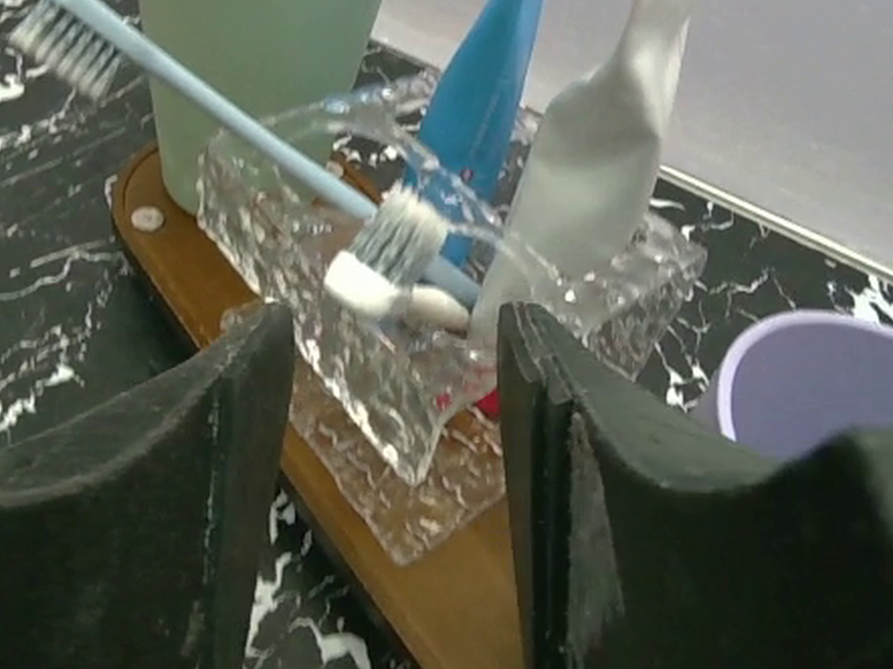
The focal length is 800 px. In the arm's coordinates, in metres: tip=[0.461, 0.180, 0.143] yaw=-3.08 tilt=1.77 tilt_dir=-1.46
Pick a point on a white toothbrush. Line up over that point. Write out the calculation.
White toothbrush: at (388, 275)
Going straight down, the gripper lands at: (310, 617)
Error right in the picture ≈ 0.002 m
Error up in the picture ≈ 0.030 m
Picture right, in the arm's axes = (cos(yaw), sin(yaw)) = (cos(-3.08), sin(-3.08)) = (-0.998, -0.062)
Picture up, in the arm's axes = (-sin(yaw), cos(yaw)) = (0.062, -0.998)
Move = error right * picture right + error up * picture up = 0.002 * (-0.998, -0.062) + 0.030 * (0.062, -0.998) = (0.000, -0.030) m
New position = tip + move = (0.461, 0.180) + (0.000, -0.030) = (0.461, 0.150) m
Distance to move = sqrt(0.000^2 + (-0.030)^2) = 0.030 m
Lined up before moving (within 0.02 m)? 0.030 >= 0.02, so no
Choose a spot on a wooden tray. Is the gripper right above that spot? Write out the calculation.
Wooden tray: at (397, 572)
Going straight down, the gripper lands at: (310, 617)
Error right in the picture ≈ 0.020 m
Error up in the picture ≈ 0.002 m
Picture right, in the arm's axes = (cos(yaw), sin(yaw)) = (cos(-3.08), sin(-3.08)) = (-0.998, -0.062)
Picture up, in the arm's axes = (-sin(yaw), cos(yaw)) = (0.062, -0.998)
Move = error right * picture right + error up * picture up = 0.020 * (-0.998, -0.062) + 0.002 * (0.062, -0.998) = (-0.020, -0.003) m
New position = tip + move = (0.461, 0.180) + (-0.020, -0.003) = (0.441, 0.177) m
Distance to move = sqrt((-0.020)^2 + (-0.003)^2) = 0.02022 m
Lined up (within 0.02 m)? 0.02022 >= 0.02, so no
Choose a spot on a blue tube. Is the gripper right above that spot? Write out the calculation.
Blue tube: at (498, 57)
Going straight down, the gripper lands at: (310, 617)
Error right in the picture ≈ 0.021 m
Error up in the picture ≈ 0.079 m
Picture right, in the arm's axes = (cos(yaw), sin(yaw)) = (cos(-3.08), sin(-3.08)) = (-0.998, -0.062)
Picture up, in the arm's axes = (-sin(yaw), cos(yaw)) = (0.062, -0.998)
Move = error right * picture right + error up * picture up = 0.021 * (-0.998, -0.062) + 0.079 * (0.062, -0.998) = (-0.016, -0.080) m
New position = tip + move = (0.461, 0.180) + (-0.016, -0.080) = (0.445, 0.100) m
Distance to move = sqrt((-0.016)^2 + (-0.080)^2) = 0.082 m
Lined up (within 0.02 m)? 0.082 >= 0.02, so no
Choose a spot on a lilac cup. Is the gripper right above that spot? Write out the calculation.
Lilac cup: at (831, 380)
Going straight down, the gripper lands at: (310, 617)
Error right in the picture ≈ 0.097 m
Error up in the picture ≈ 0.005 m
Picture right, in the arm's axes = (cos(yaw), sin(yaw)) = (cos(-3.08), sin(-3.08)) = (-0.998, -0.062)
Picture up, in the arm's axes = (-sin(yaw), cos(yaw)) = (0.062, -0.998)
Move = error right * picture right + error up * picture up = 0.097 * (-0.998, -0.062) + 0.005 * (0.062, -0.998) = (-0.096, -0.011) m
New position = tip + move = (0.461, 0.180) + (-0.096, -0.011) = (0.365, 0.169) m
Distance to move = sqrt((-0.096)^2 + (-0.011)^2) = 0.097 m
Lined up (within 0.02 m)? 0.097 >= 0.02, so no
